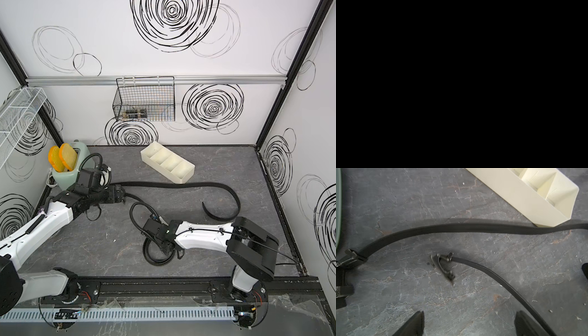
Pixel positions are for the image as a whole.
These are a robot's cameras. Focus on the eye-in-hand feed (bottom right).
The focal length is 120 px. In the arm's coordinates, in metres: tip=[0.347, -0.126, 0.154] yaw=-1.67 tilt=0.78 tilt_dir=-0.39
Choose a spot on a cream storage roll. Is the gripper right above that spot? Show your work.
Cream storage roll: pixel (511, 189)
Spot straight below the gripper: (448, 296)
Gap right in the image ≈ 0.141 m
Gap up in the image ≈ 0.232 m
Image right, in the arm's axes = (cos(yaw), sin(yaw)) = (cos(-1.67), sin(-1.67)) = (-0.099, -0.995)
Image up, in the arm's axes = (-sin(yaw), cos(yaw)) = (0.995, -0.099)
Move = gap right · image right + gap up · image up = 0.141 · (-0.099, -0.995) + 0.232 · (0.995, -0.099) = (0.217, -0.163) m
New position = tip + move = (0.347, -0.126) + (0.217, -0.163) = (0.564, -0.289) m
Distance to move = √(0.217² + (-0.163)²) = 0.271 m
Lined up (within 0.02 m)? 0.271 ≥ 0.02, so no
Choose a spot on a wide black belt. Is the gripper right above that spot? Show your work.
Wide black belt: pixel (466, 226)
Spot straight below the gripper: (448, 296)
Gap right in the image ≈ 0.033 m
Gap up in the image ≈ 0.141 m
Image right, in the arm's axes = (cos(yaw), sin(yaw)) = (cos(-1.67), sin(-1.67)) = (-0.099, -0.995)
Image up, in the arm's axes = (-sin(yaw), cos(yaw)) = (0.995, -0.099)
Move = gap right · image right + gap up · image up = 0.033 · (-0.099, -0.995) + 0.141 · (0.995, -0.099) = (0.137, -0.047) m
New position = tip + move = (0.347, -0.126) + (0.137, -0.047) = (0.484, -0.173) m
Distance to move = √(0.137² + (-0.047)²) = 0.145 m
Lined up (within 0.02 m)? 0.145 ≥ 0.02, so no
